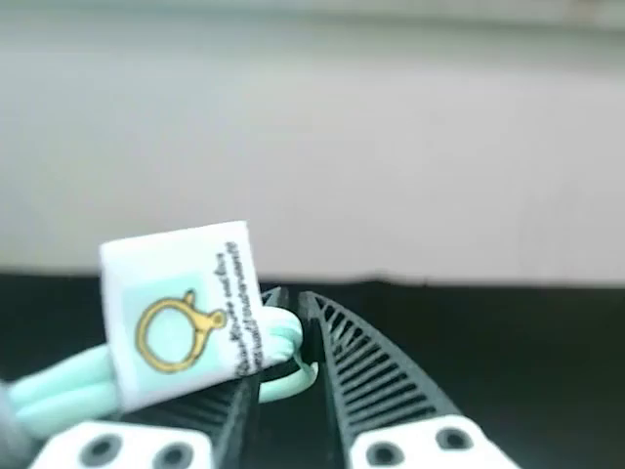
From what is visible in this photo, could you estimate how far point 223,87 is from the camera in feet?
1.141

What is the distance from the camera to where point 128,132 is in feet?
1.179

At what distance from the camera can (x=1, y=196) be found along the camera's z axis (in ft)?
1.245

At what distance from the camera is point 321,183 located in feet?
1.331

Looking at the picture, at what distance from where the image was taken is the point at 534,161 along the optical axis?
0.395 meters

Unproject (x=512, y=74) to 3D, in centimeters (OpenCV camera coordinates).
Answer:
(15.1, -12.8, 35.3)

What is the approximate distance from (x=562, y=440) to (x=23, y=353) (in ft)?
1.316

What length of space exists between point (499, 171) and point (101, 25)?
1.127ft

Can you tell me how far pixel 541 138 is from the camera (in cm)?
38.4

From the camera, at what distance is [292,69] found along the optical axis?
0.346 metres

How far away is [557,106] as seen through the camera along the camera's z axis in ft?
1.209

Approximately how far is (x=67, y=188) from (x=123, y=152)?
0.206ft

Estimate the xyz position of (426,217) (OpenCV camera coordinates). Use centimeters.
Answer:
(9.9, -1.7, 42.4)

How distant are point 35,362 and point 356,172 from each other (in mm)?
297

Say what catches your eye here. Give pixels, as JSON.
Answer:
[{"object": "mint cord", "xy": [60, 395]}]
